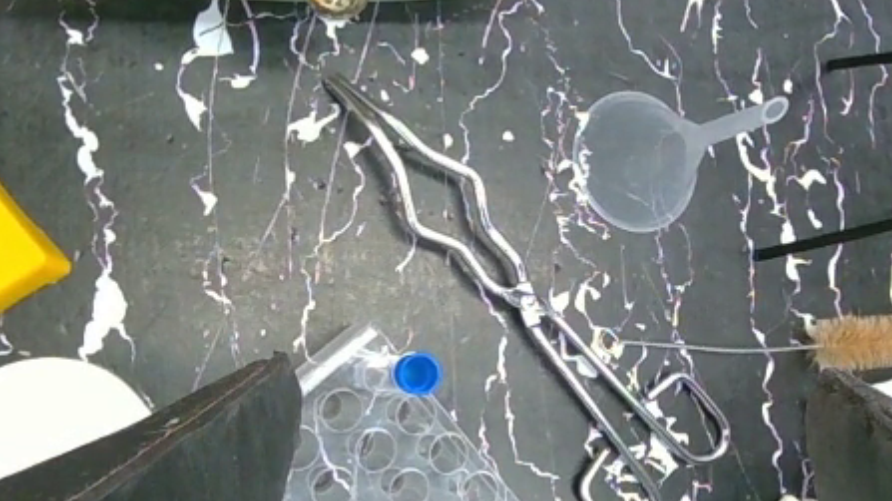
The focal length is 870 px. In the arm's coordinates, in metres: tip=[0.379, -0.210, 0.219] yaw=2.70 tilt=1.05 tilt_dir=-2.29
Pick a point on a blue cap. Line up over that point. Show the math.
Blue cap: at (418, 366)
Where the gripper would land: (331, 372)
Gap right in the image ≈ 0.011 m
Gap up in the image ≈ 0.003 m
Image right, in the arm's axes = (cos(yaw), sin(yaw)) = (cos(2.70), sin(2.70)) = (-0.904, 0.427)
Image up, in the arm's axes = (-sin(yaw), cos(yaw)) = (-0.427, -0.904)
Move = gap right × image right + gap up × image up = 0.011 × (-0.904, 0.427) + 0.003 × (-0.427, -0.904) = (-0.011, 0.002) m
Target = tip + move = (0.379, -0.210) + (-0.011, 0.002) = (0.368, -0.208) m
Length of the move = √((-0.011)² + 0.002²) = 0.011 m
Lined up before the move (within 0.02 m)? 0.011 < 0.02, so yes
